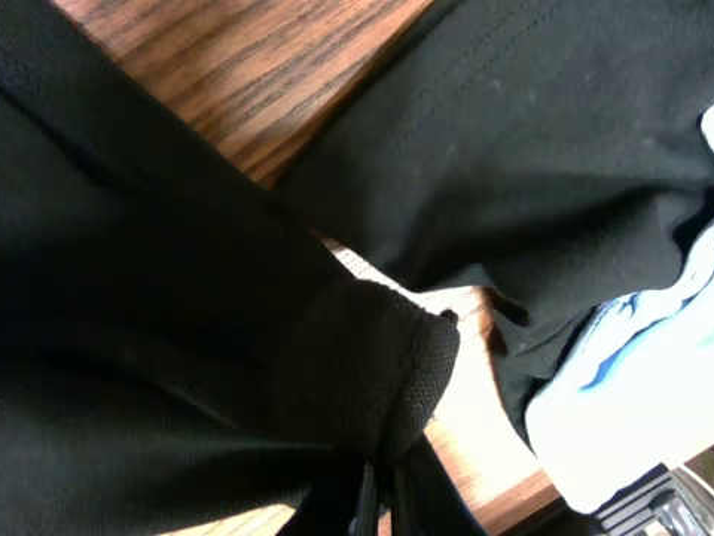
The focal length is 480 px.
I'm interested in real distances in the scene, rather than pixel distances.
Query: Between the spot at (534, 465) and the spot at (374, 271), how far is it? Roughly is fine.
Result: about 17 cm
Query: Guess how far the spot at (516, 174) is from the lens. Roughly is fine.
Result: about 15 cm
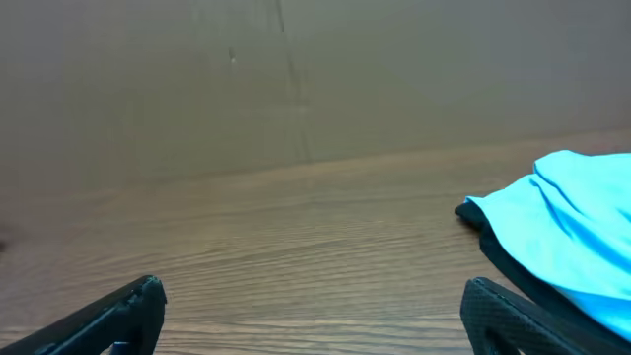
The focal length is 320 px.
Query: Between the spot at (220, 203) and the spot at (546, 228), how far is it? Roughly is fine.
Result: about 48 cm
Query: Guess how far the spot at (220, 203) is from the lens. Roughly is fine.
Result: about 57 cm
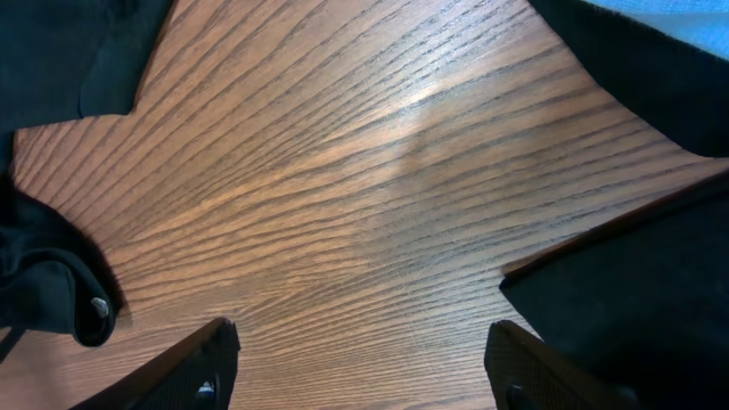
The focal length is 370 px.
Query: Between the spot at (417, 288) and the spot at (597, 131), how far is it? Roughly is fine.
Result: about 11 cm
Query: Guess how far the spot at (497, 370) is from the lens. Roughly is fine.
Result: about 9 cm
